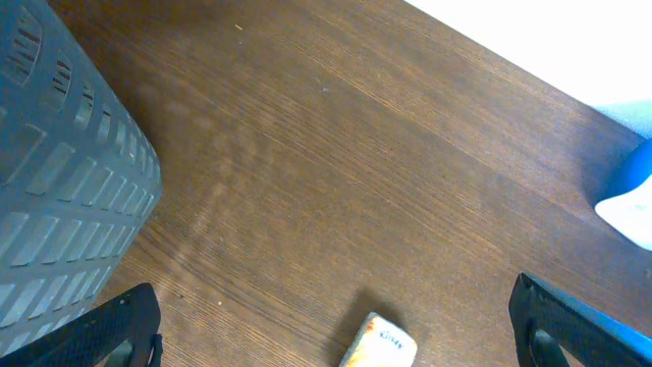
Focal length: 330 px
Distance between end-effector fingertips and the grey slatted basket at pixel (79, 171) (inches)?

The fingertips are 6.4 in from the grey slatted basket.

